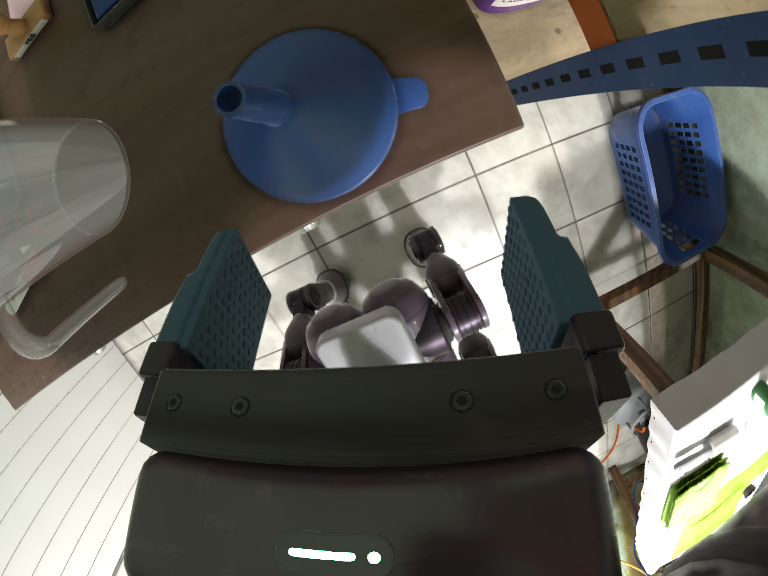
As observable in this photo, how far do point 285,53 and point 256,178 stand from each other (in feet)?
0.265

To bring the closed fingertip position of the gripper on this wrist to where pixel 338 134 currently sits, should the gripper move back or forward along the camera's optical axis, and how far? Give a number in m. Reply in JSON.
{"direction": "forward", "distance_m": 0.044}

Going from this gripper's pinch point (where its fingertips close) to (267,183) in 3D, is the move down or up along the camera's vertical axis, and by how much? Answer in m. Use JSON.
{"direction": "up", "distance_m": 0.051}

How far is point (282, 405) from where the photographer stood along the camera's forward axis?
6.5 cm

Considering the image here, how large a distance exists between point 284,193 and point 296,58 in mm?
86

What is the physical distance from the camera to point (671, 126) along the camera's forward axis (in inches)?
39.78

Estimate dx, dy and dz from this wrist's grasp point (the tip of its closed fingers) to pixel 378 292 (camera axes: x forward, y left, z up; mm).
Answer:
(621, 8, -23)

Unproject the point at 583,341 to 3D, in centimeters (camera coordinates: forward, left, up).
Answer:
(7.1, -4.4, -1.2)

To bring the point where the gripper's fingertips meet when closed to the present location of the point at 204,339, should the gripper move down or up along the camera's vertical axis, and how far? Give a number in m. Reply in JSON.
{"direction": "down", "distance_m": 0.029}

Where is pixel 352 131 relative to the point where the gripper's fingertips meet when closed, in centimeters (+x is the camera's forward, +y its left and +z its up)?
(5.0, 1.4, 7.0)

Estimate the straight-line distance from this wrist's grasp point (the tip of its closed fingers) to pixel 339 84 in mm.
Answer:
99

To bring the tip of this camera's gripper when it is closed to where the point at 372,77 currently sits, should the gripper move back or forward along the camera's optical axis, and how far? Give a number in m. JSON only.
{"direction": "forward", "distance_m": 0.053}

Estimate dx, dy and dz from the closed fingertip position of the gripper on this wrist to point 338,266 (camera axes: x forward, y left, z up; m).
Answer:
(1.136, 0.158, 0.062)

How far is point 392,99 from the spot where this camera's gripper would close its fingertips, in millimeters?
121

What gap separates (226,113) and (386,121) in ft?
0.399

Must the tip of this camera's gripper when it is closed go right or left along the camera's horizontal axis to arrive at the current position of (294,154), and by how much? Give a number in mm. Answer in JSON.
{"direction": "left", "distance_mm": 43}

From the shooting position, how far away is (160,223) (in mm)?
238

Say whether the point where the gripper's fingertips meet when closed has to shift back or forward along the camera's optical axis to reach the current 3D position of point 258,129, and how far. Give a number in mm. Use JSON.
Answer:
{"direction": "forward", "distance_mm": 25}

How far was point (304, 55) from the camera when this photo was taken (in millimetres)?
161

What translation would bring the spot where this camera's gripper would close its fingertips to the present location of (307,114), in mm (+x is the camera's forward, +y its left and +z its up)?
(21, 32, 67)
